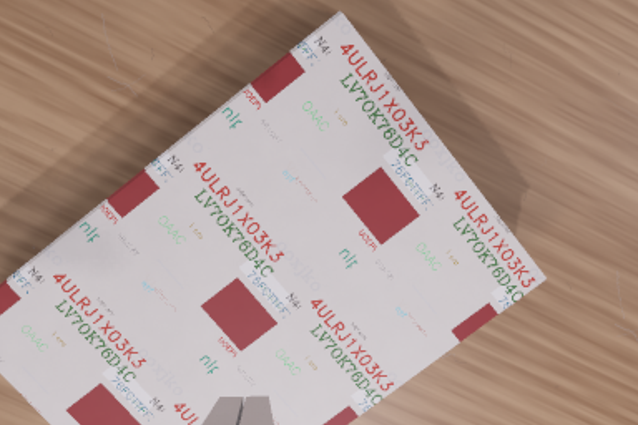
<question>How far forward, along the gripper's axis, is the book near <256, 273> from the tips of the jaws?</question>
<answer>Along the tool axis, the book near <256, 273> sits beyond the tool tip by 3.0 inches.</answer>
